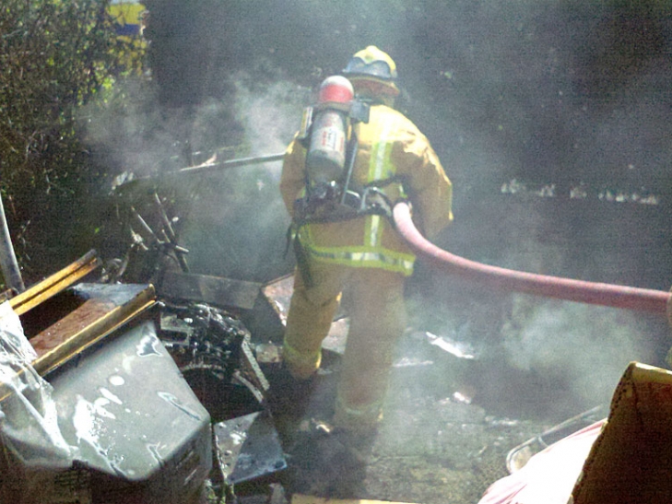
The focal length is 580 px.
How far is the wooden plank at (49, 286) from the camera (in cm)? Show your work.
Edges: (12, 309), (99, 256)
True span ≈ 43.8 cm
Apparent span = √((99 − 12)² + (309 − 256)²) = 102 px
Distance from the camera = focal length × true span / apparent span = 580 × 43.8 / 102 = 249.1 cm
